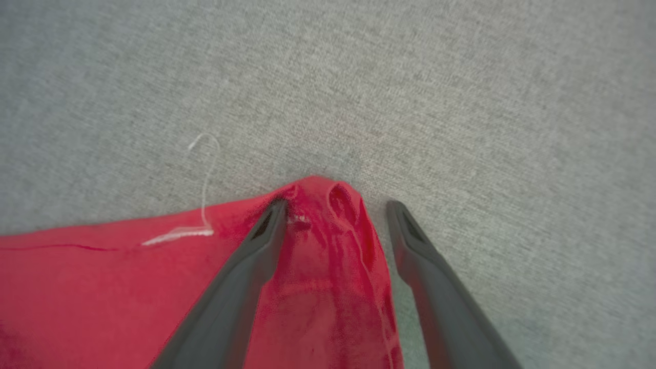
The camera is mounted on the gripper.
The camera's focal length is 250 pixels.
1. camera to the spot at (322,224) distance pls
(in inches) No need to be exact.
The spot at (322,224) lies at roughly 4 inches from the camera.
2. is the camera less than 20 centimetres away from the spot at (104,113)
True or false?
true
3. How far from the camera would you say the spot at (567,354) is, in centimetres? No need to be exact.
Seen from the camera, the spot at (567,354) lies at a depth of 10 centimetres.
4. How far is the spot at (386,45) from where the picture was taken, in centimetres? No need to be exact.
The spot at (386,45) sits 10 centimetres from the camera.
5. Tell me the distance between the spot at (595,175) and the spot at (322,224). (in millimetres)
In the real scene, the spot at (595,175) and the spot at (322,224) are separated by 113 millimetres, point to point.
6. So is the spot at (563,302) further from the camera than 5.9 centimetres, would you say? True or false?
true
